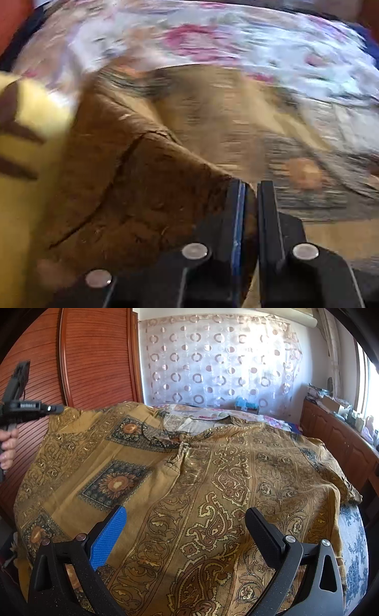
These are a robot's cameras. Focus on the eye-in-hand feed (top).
**Question:** Looking at this photo, is the point at x=171, y=38 or the point at x=203, y=3 farther from where the picture was taken?
**Answer:** The point at x=203, y=3.

**Question:** How much distance separates the camera from the point at x=270, y=213? A rough figure will do.
**Answer:** Around 100 mm.

**Question:** Give the depth of the floral sheet seen at x=236, y=41 relative to the camera. A rough figure will do.
**Answer:** Around 1057 mm.

**Question:** From this vantage point, how far off is the point at x=225, y=35? A rough figure will do.
**Answer:** Around 1081 mm.

**Question:** Is it the point at x=378, y=34 or the point at x=330, y=280 that's closer to the camera?
**Answer:** The point at x=330, y=280.

**Question:** How far away from the viewer does the point at x=191, y=29 sit? A rough figure will do.
**Answer:** Around 1084 mm.

**Question:** What's the straight distance from the floral sheet seen at x=236, y=41 over to the point at x=270, y=213? A rough figure will do.
**Answer:** Around 1055 mm.

